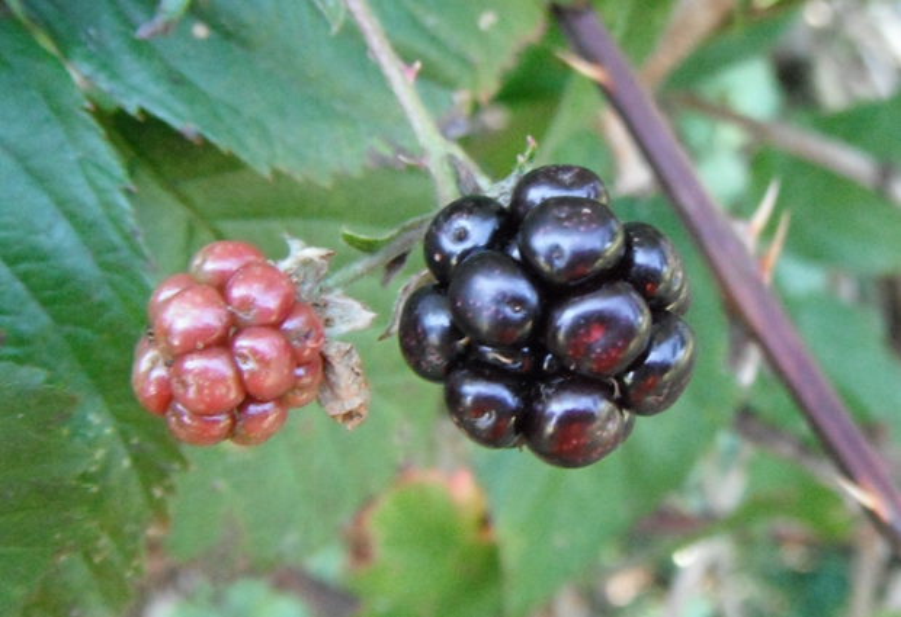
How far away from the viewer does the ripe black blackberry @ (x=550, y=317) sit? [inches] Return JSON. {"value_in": 3.0}
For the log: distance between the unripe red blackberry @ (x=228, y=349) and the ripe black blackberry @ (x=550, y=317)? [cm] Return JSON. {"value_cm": 2.0}
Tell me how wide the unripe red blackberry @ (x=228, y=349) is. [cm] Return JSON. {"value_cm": 1.3}
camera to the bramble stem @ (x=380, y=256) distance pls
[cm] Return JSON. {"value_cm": 8.3}
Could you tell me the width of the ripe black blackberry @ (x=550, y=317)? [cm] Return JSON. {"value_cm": 1.7}
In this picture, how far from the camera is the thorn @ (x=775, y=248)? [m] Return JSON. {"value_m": 0.107}
